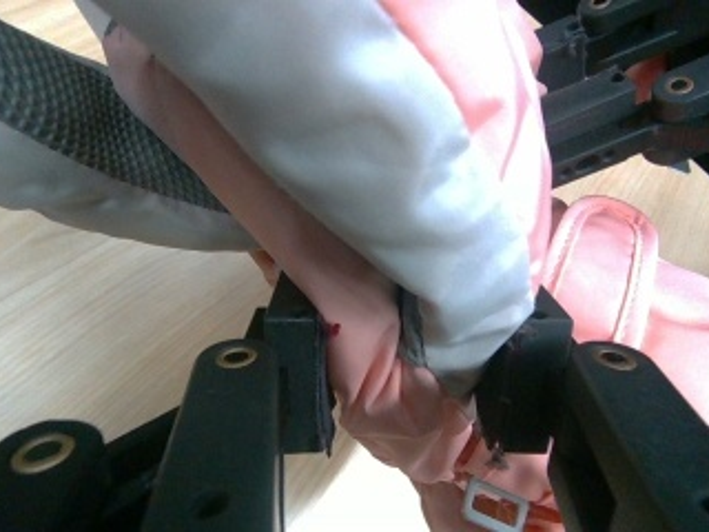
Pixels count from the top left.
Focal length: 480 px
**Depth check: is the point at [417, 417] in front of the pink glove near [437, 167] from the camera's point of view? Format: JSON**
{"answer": false}

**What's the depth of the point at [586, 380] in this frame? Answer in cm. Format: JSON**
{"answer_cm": 6.8}

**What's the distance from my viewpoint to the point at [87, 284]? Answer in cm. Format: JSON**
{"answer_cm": 21.4}

